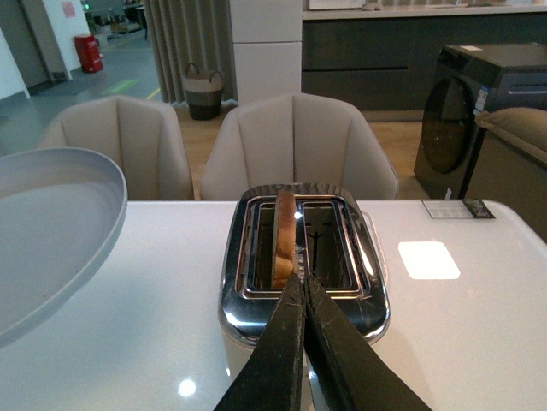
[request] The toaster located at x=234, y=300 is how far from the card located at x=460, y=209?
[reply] Approximately 637 mm.
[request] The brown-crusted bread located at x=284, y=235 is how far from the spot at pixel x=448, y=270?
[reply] Approximately 412 mm.
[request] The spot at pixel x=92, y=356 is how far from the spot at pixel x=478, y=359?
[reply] Approximately 524 mm.
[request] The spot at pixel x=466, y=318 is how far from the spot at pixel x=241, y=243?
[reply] Approximately 379 mm.
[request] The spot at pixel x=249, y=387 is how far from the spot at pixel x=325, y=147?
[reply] Approximately 879 mm.
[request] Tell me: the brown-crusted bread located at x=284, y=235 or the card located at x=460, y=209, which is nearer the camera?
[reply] The brown-crusted bread.
